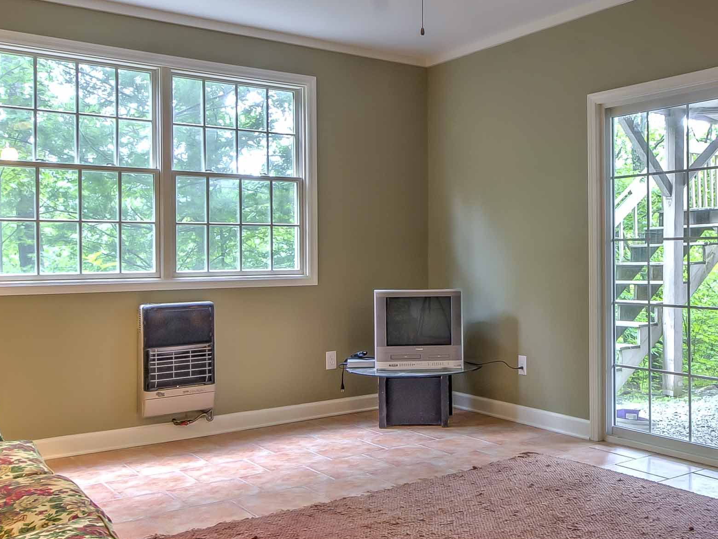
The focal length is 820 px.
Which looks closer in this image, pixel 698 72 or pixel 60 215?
pixel 698 72

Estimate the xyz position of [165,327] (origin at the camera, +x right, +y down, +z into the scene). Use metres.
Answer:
(-1.07, 0.34, 4.94)

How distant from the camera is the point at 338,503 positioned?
359 centimetres

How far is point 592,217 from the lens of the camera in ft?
14.6

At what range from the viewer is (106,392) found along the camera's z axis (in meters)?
4.87

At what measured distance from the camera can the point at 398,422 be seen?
16.7 ft

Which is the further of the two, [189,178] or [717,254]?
[189,178]

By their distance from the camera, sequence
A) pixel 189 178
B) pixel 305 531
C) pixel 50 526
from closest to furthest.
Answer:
pixel 50 526
pixel 305 531
pixel 189 178

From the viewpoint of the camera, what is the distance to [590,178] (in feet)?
14.6

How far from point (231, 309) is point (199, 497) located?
5.22 ft

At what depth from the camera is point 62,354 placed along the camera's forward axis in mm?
4740

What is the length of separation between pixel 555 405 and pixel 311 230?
195 cm

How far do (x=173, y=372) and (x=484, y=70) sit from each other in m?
2.71

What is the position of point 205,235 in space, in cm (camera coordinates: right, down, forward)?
(-89, -20, 520)

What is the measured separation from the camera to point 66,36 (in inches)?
188

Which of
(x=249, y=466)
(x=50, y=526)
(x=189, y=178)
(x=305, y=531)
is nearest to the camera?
(x=50, y=526)

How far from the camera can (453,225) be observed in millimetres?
5663

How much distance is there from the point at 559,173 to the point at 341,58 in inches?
70.2

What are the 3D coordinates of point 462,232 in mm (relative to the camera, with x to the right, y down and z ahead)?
(736, -250, 5579)

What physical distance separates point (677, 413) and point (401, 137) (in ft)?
9.14

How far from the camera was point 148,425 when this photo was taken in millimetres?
4980

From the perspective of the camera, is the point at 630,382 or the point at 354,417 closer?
the point at 630,382

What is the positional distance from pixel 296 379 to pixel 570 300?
6.19 ft
